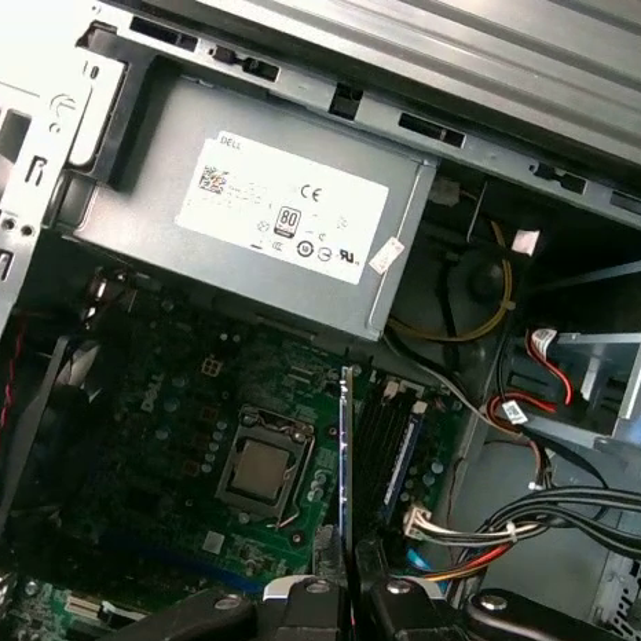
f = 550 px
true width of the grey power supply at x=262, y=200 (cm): 8
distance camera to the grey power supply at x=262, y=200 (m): 0.22
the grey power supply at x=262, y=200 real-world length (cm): 12
